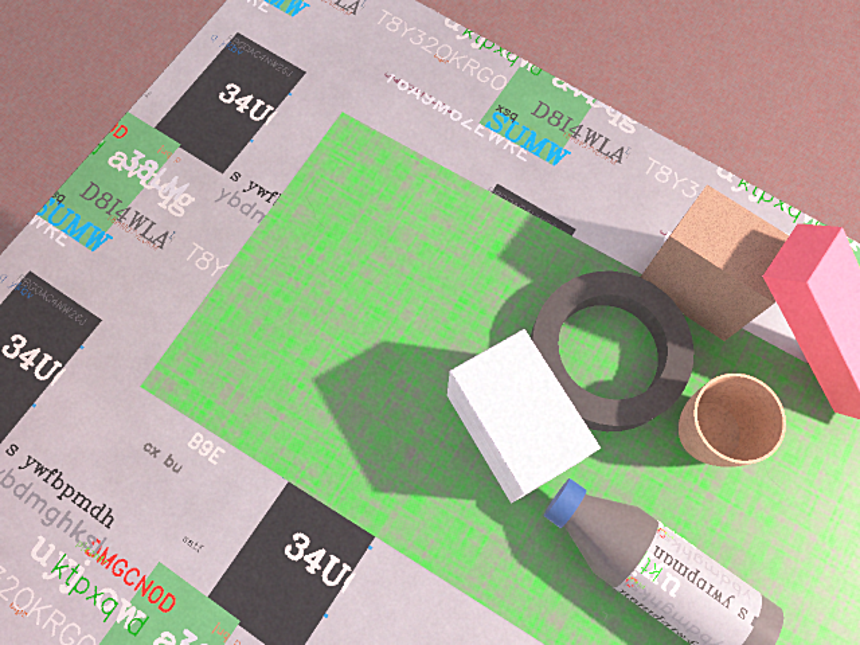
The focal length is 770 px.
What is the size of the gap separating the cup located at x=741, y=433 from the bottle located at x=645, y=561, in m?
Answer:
0.051 m
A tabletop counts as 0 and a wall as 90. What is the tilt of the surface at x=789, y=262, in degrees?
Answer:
46 deg
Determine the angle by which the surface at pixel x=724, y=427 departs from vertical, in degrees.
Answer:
90 deg
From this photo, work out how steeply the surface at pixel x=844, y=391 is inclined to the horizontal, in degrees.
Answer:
90 deg
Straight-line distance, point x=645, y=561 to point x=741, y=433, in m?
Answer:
0.128 m
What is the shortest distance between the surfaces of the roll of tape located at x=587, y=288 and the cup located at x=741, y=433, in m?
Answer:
0.006 m
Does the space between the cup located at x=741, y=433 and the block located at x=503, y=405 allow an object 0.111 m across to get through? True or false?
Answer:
false
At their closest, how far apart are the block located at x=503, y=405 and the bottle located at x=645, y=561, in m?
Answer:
0.006 m
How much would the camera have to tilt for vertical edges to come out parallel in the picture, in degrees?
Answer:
73 deg
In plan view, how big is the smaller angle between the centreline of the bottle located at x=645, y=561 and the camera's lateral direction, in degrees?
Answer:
36 deg
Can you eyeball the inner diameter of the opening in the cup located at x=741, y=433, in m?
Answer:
0.054 m
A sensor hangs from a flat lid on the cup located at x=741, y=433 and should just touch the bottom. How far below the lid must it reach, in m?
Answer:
0.053 m
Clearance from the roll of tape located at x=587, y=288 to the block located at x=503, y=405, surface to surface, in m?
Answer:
0.004 m
